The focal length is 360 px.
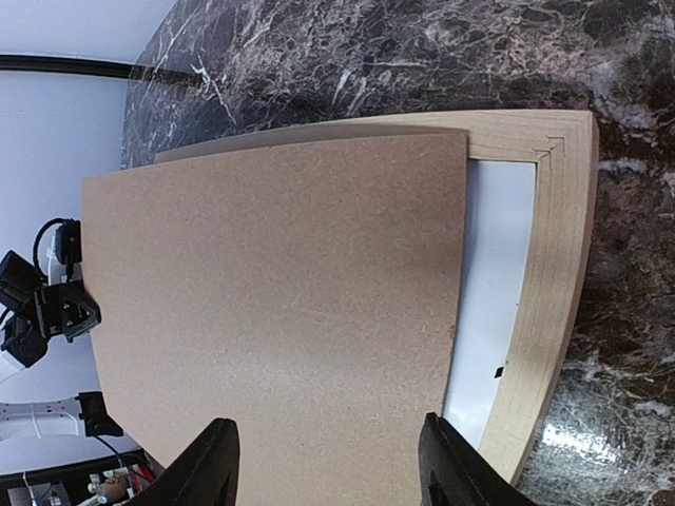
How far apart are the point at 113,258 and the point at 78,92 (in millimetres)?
675

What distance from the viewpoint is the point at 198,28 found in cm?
36.8

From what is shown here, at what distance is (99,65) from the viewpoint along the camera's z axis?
67.9cm

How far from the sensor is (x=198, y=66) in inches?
14.21

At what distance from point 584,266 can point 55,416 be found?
0.755 meters

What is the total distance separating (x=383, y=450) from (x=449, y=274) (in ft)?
0.294

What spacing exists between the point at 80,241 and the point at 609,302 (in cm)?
48.5

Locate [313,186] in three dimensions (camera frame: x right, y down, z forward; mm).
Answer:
(-6, -31, 162)

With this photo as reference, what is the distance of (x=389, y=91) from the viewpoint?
0.566ft

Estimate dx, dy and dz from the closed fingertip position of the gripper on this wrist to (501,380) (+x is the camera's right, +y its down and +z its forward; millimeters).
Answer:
(61, -7, 19)

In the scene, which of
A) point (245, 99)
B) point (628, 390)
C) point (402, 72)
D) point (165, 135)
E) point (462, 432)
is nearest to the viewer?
point (628, 390)

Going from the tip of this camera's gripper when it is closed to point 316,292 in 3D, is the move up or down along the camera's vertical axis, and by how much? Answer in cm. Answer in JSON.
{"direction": "up", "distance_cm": 3.4}

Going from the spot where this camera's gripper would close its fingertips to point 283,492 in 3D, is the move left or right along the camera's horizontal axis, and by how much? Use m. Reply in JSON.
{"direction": "left", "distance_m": 0.029}

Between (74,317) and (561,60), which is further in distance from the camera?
(74,317)

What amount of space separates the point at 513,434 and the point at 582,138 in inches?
4.08

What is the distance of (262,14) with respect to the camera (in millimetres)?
259

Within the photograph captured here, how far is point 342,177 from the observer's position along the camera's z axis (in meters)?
0.152

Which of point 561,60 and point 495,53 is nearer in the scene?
point 561,60

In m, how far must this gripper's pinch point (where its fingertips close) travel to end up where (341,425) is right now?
0.079

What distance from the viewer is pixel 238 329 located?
0.203 m

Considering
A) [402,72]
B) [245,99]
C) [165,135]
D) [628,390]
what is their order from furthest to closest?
[165,135], [245,99], [402,72], [628,390]

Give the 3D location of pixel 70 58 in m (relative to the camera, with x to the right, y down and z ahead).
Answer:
(-0.616, -0.467, 0.622)

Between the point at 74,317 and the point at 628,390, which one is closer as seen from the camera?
the point at 628,390

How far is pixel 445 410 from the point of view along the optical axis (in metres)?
0.134

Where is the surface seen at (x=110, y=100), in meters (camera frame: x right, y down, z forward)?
(-0.543, -0.382, 0.733)

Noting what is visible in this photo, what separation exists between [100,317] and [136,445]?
2.326ft

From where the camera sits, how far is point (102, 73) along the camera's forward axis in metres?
0.694
